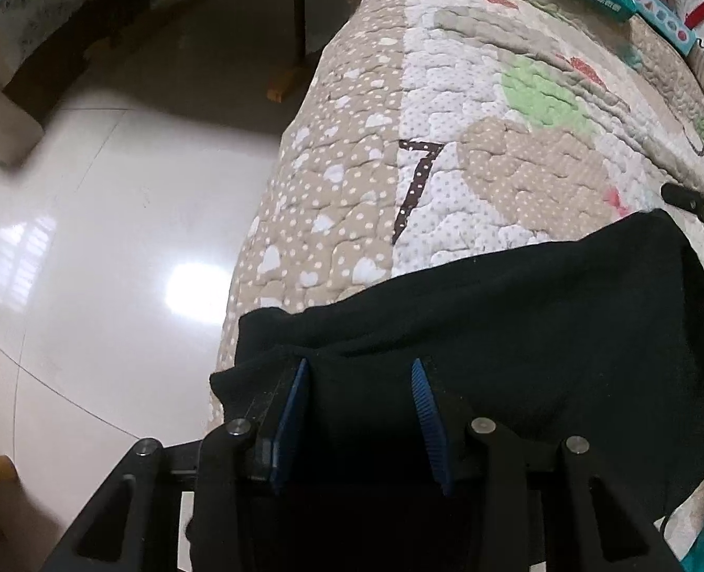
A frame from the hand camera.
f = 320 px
> For this image, determine the depth of the spot at (613, 207).
Around 16.6 centimeters
> what is distance of the quilted mat at (466, 147) to the camera
Around 16.1 centimeters
> Depth estimate for the spot at (524, 287), please.
Around 12.7 centimeters
> How much is the distance from the quilted mat at (466, 147) to the spot at (613, 207)?
Around 12.2 centimeters
> Is the spot at (242, 233) more than 34 centimeters from where the picture was taken?
Yep
> The spot at (186, 190) is how far from the camera?
Around 49.8 centimeters
> I'd like the distance from the camera to the spot at (248, 196).
Around 50.9 centimeters
